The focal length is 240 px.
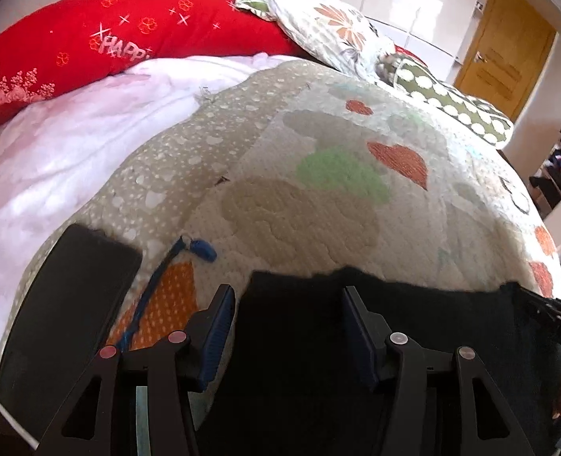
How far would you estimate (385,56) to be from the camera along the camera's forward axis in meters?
0.54

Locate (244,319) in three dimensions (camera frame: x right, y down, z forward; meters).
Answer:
(-0.021, 0.053, 0.135)

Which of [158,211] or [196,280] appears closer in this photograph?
[196,280]

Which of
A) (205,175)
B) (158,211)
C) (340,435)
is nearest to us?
(340,435)

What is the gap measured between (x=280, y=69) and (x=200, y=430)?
1.727 ft

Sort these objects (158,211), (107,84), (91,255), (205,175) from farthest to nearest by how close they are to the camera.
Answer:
(107,84)
(205,175)
(158,211)
(91,255)

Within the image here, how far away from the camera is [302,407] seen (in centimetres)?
10.5

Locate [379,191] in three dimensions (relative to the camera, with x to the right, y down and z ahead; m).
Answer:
(0.100, -0.037, 0.231)

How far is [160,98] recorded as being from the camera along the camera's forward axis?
0.30 m

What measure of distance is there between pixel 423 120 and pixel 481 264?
12.83 inches

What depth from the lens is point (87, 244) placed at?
0.448ft

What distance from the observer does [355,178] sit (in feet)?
0.78

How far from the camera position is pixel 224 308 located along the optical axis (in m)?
0.10

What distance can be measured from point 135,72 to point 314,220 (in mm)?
515

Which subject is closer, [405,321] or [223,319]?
[223,319]

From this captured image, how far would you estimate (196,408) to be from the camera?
0.330 ft

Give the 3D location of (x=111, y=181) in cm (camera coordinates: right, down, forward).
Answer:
(-15.4, -4.3, 18.1)

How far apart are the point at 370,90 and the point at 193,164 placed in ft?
1.33

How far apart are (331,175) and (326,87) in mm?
253

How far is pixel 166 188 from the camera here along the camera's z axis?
188 millimetres

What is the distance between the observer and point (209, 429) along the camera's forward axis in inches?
3.62

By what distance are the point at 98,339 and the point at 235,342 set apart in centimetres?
8.5

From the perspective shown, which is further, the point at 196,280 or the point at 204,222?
the point at 204,222
